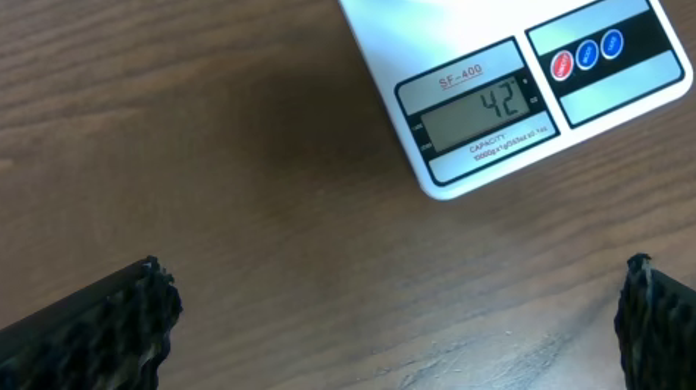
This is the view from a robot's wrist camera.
### Edge to edge, how wide is the grey display located at [489, 106]? Measure in mm.
About 19 mm

### how long is the thing, the grey display located at [489, 106]
Measure in mm.
About 51 mm

### Give me the range from the camera to the blue TARE button located at [613, 40]. Measure in mm.
About 243 mm

### How much is the distance from the grey display located at [489, 106] to the scale located at [522, 54]? Measure in mm.
About 31 mm

